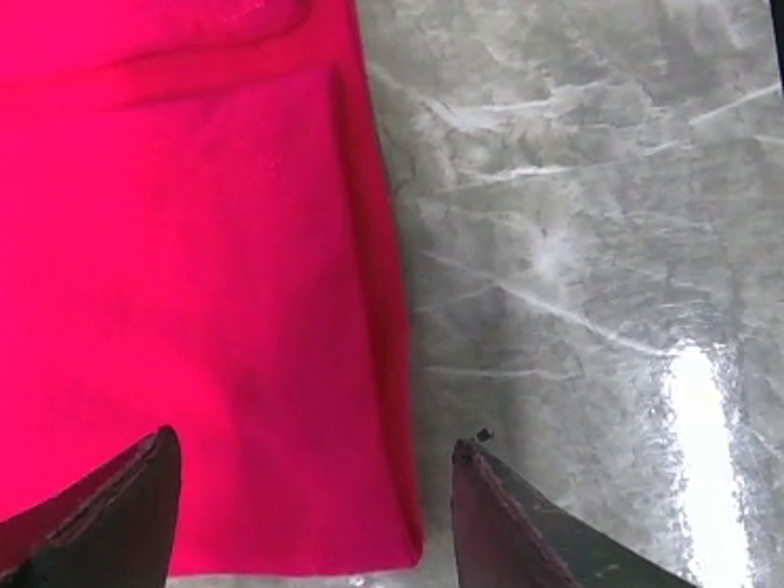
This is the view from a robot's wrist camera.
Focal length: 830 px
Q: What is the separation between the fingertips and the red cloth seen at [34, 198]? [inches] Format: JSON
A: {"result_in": 3.7}
